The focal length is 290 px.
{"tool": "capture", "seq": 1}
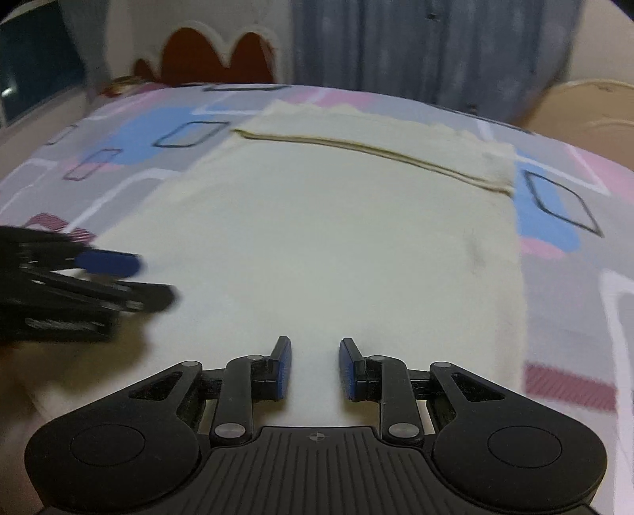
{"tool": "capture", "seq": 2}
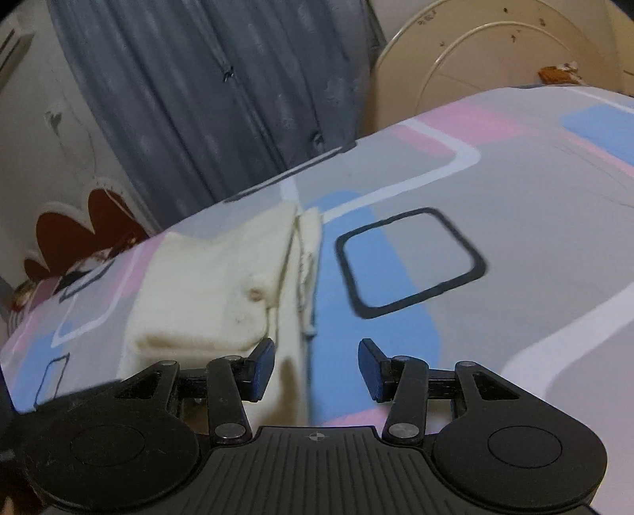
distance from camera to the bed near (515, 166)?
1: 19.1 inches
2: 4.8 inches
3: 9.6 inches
3
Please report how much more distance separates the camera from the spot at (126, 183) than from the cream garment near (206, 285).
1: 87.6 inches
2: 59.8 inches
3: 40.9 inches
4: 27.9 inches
3
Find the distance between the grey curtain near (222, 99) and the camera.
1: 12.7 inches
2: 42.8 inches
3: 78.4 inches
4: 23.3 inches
2
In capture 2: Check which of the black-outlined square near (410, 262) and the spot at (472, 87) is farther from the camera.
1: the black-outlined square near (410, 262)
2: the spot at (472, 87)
2
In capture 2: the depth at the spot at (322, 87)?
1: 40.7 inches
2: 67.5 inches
1
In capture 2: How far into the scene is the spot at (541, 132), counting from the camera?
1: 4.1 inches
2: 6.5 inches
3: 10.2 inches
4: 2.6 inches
3
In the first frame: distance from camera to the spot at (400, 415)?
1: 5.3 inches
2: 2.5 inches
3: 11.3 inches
2
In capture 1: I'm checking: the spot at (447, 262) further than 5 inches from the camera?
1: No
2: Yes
2
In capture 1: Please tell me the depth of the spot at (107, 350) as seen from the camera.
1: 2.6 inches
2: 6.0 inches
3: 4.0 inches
2
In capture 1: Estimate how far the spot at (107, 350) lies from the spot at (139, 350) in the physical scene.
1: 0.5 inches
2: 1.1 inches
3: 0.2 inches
2
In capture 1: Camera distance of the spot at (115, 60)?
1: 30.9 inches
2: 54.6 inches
2
